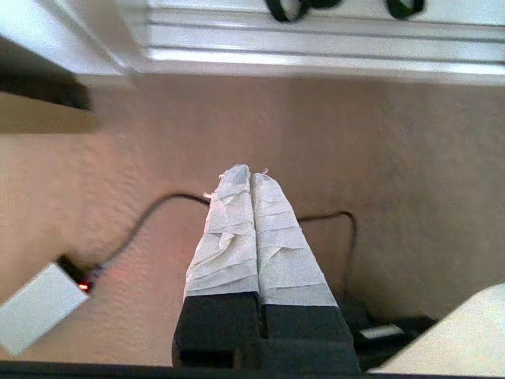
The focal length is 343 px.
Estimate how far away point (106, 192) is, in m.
0.739
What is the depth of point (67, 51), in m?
0.479
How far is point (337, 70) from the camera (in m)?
0.687
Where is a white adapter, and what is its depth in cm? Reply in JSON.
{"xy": [34, 308], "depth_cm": 71.3}
